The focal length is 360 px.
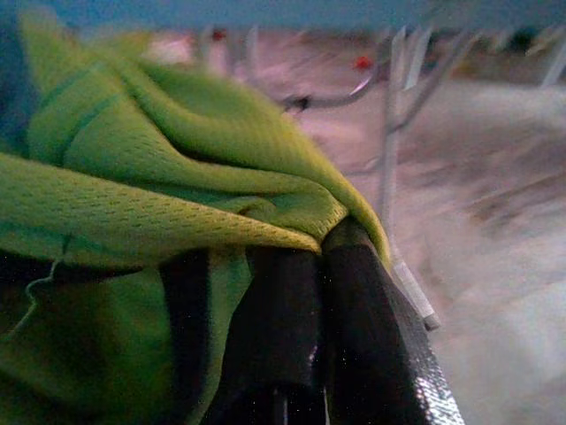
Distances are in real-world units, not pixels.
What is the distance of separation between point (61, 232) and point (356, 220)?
60 mm

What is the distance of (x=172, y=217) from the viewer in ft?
0.215

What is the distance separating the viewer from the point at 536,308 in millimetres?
855

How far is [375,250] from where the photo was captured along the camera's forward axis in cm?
7.6

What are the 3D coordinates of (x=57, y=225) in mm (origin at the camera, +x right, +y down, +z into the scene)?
(-41, 3, 64)

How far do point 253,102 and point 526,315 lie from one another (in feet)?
3.277

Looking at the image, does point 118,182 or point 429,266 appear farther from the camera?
point 429,266

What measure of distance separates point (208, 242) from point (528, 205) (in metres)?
1.252

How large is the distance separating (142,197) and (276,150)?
0.030 m

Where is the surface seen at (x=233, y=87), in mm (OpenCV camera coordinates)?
(-12, -29, 84)

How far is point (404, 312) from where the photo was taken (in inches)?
2.41

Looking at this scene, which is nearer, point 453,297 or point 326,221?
point 326,221

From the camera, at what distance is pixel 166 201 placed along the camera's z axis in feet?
0.215

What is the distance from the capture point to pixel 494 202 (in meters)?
1.077

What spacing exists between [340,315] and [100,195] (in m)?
0.047

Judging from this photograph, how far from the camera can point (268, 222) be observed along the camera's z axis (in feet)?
0.252

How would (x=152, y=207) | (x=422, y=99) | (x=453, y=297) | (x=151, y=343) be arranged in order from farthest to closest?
1. (x=453, y=297)
2. (x=422, y=99)
3. (x=151, y=343)
4. (x=152, y=207)

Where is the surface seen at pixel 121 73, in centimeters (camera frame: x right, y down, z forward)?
(-3.5, -2.9, 7.7)

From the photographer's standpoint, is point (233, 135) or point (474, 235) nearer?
point (233, 135)

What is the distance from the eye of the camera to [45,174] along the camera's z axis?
2.50 inches

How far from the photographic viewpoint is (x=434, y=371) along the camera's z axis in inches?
2.27

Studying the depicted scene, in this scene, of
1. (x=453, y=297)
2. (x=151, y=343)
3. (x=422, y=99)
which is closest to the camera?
(x=151, y=343)
